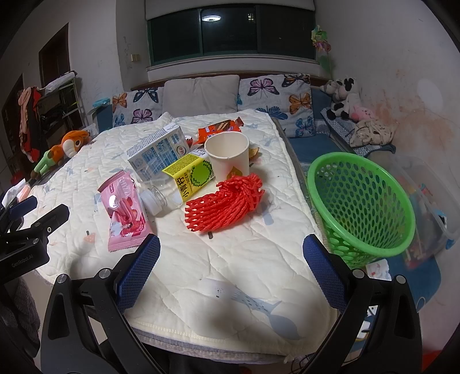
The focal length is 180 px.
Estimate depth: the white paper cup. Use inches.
11.3 inches
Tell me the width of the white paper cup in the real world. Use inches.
2.1 inches
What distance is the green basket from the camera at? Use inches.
15.2 inches
